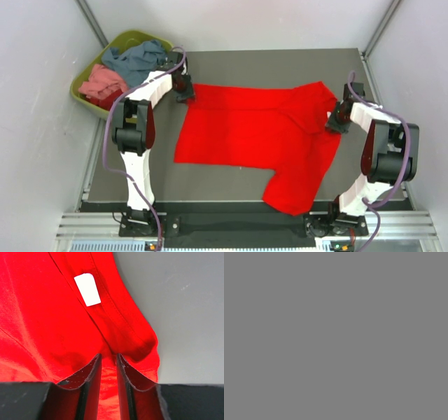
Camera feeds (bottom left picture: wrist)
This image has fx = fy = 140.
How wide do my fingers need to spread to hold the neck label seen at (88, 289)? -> 1.5 centimeters
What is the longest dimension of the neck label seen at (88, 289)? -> 2.6 centimeters
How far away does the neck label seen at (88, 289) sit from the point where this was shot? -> 11.4 centimeters
